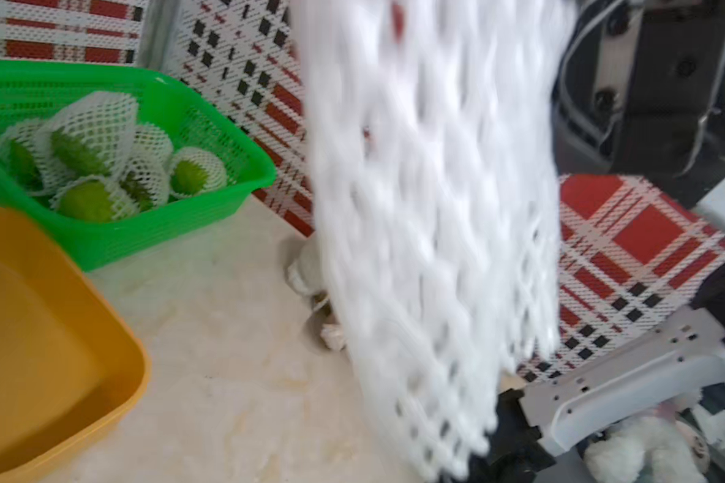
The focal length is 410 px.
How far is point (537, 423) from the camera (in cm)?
44.7
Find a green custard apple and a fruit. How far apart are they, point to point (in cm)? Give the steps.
Green custard apple: at (76, 154), depth ≈ 43.8 cm
Fruit: at (84, 203), depth ≈ 43.2 cm
Gap across the image ≈ 5.1 cm
Depth gap = 43.8 − 43.2 = 0.6 cm
Total distance = √(gap across the image² + depth gap²) = √(5.1² + 0.6²) = 5.1 cm
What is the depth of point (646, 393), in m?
0.405
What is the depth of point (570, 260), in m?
0.690
